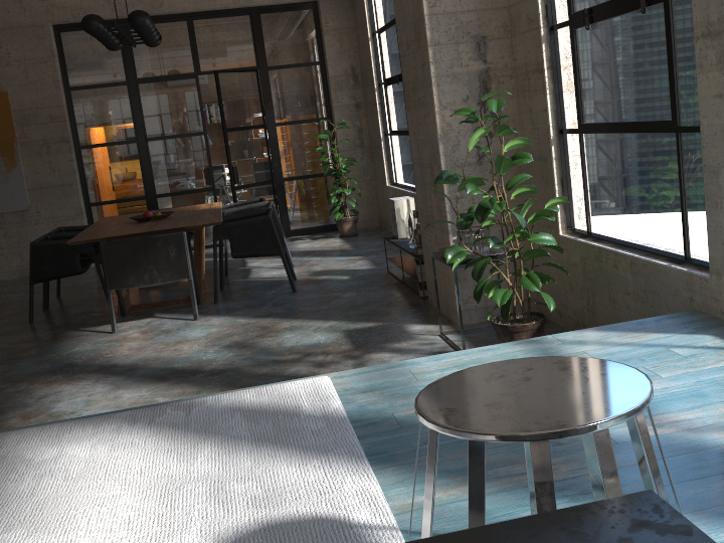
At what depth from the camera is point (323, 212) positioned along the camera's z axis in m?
12.5

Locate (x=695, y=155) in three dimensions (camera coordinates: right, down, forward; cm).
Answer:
(150, -52, 391)

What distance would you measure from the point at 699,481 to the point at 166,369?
434 centimetres

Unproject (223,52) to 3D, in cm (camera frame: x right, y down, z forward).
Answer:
(-184, -291, 1198)

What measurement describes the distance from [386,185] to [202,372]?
599cm

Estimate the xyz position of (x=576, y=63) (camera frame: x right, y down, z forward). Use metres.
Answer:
(1.23, -1.19, 5.05)

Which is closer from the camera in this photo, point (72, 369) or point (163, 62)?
point (72, 369)

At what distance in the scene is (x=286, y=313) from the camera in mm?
7345

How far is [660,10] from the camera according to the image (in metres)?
4.03

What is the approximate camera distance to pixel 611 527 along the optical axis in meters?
1.29

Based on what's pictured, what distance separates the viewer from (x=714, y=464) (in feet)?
7.74

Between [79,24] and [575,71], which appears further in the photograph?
[79,24]

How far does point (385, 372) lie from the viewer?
3.65 m

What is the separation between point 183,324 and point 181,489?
4.83 meters

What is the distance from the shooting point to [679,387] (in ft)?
9.80

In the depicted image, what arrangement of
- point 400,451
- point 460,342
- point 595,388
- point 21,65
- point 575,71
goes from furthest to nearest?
1. point 21,65
2. point 460,342
3. point 575,71
4. point 400,451
5. point 595,388

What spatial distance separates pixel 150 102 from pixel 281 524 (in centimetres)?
1032

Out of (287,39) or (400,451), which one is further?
(287,39)

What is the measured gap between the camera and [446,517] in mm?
2278

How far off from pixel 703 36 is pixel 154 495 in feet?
8.97

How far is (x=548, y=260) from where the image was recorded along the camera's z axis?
583 centimetres

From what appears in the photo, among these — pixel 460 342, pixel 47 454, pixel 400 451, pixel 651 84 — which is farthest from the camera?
pixel 460 342

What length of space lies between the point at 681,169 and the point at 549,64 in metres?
1.59
